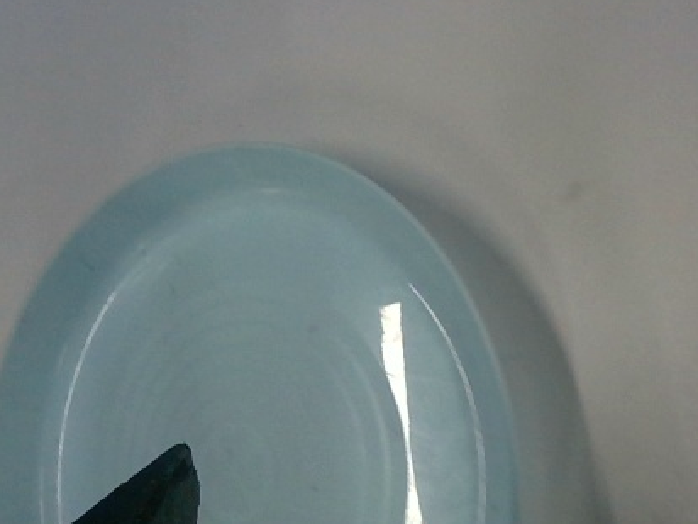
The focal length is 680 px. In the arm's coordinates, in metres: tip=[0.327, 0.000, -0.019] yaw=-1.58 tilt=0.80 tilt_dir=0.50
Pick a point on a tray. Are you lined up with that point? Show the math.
Tray: at (253, 440)
Spot straight below the gripper: (572, 454)
Offset right in the picture ≈ -0.088 m
Offset up in the picture ≈ 0.000 m
Picture right, in the arm's axes = (cos(yaw), sin(yaw)) = (cos(-1.58), sin(-1.58)) = (-0.009, -1.000)
Picture up, in the arm's axes = (-sin(yaw), cos(yaw)) = (1.000, -0.009)
Move = offset right × picture right + offset up × picture up = -0.088 × (-0.009, -1.000) + 0.000 × (1.000, -0.009) = (0.001, 0.088) m
Target = tip + move = (0.327, 0.000) + (0.001, 0.088) = (0.328, 0.088) m
Length of the move = √(0.001² + 0.088²) = 0.088 m
Lined up (within 0.02 m)? 0.088 ≥ 0.02, so no
